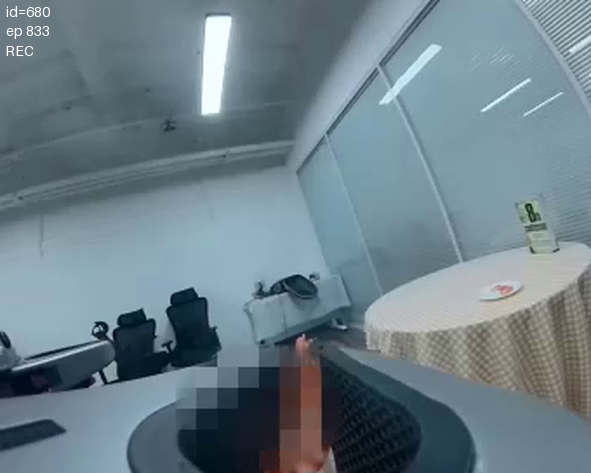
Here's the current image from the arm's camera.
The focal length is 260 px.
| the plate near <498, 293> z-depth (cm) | 73 |
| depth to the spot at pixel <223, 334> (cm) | 324 |
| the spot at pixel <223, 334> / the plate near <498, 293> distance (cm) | 316 |
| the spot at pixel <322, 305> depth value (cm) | 321 |
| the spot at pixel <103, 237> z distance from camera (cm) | 311 |
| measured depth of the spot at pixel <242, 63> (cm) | 287 |
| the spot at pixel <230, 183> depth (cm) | 373 |
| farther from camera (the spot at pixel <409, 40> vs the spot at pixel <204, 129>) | spot at pixel <204, 129> |
